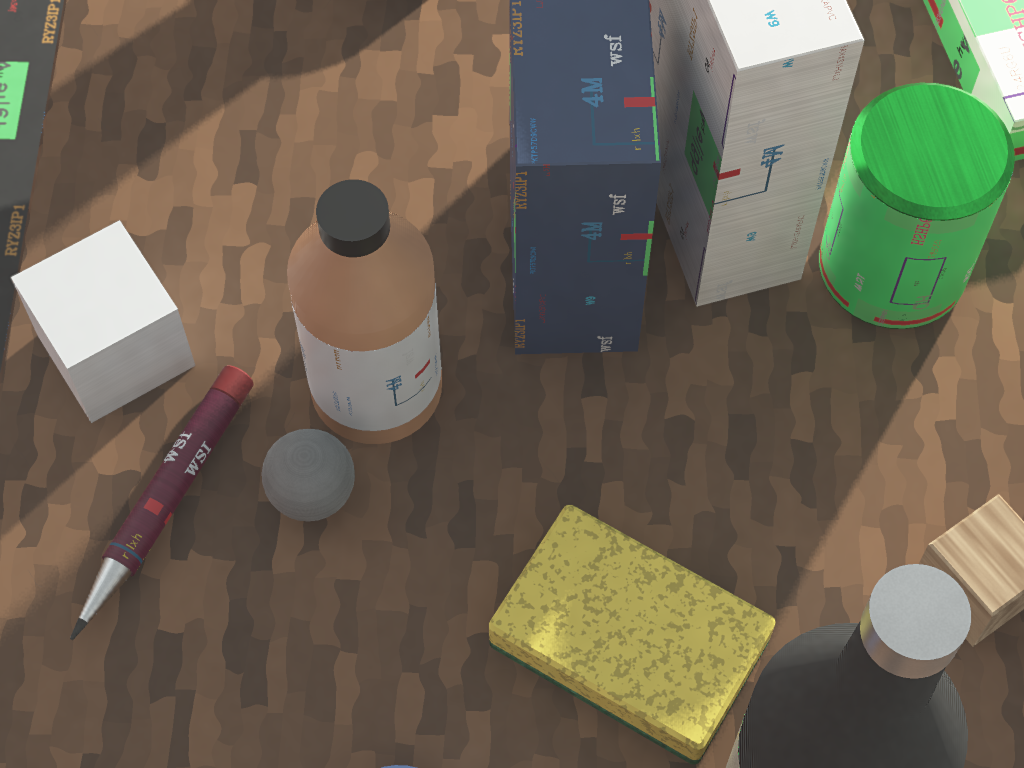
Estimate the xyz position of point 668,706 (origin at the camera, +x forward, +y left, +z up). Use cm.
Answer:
(84.5, -6.8, -14.0)

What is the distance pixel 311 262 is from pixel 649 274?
0.699ft

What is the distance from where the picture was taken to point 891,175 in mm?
870

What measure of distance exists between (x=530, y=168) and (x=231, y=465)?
226mm

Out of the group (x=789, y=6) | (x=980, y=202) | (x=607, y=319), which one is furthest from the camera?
(x=607, y=319)

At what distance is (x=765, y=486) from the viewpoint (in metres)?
0.92

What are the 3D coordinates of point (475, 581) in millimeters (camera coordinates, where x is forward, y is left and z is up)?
(900, 17, -91)

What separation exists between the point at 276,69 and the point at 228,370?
0.19 meters

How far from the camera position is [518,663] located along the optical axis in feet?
2.89

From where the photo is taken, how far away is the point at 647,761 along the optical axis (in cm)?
86.2

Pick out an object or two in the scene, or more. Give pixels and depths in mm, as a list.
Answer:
- box (581,172): 809 mm
- sponge (631,633): 860 mm

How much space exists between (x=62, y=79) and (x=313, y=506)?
29.8cm

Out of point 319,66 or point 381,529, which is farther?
point 319,66

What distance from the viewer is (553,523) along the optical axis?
0.89 m

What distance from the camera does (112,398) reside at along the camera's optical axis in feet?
3.05

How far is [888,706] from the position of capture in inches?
23.93

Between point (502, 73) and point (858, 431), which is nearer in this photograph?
point (858, 431)

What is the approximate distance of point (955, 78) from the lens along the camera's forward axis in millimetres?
1027
